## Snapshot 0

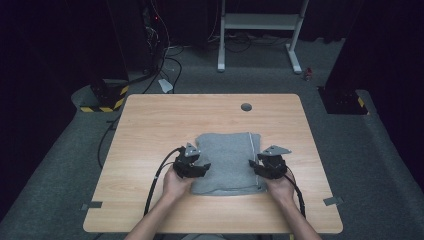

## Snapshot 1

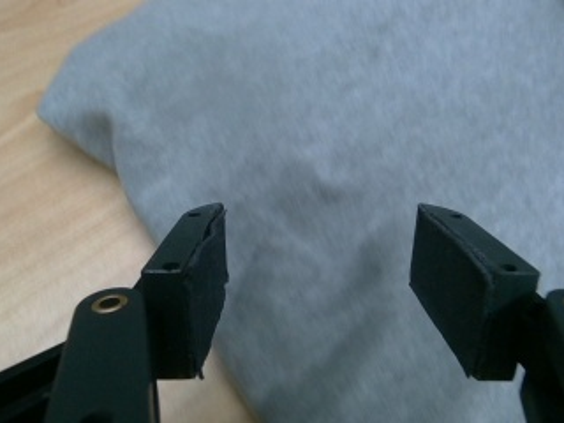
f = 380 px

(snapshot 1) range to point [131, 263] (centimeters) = 12.9
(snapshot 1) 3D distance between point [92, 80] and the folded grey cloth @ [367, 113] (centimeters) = 10.1
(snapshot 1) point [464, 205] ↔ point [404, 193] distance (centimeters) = 2.0
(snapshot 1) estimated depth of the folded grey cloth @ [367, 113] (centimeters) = 13.4
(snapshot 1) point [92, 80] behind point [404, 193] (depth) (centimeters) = 2.5
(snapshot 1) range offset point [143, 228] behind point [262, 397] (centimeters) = 4.6
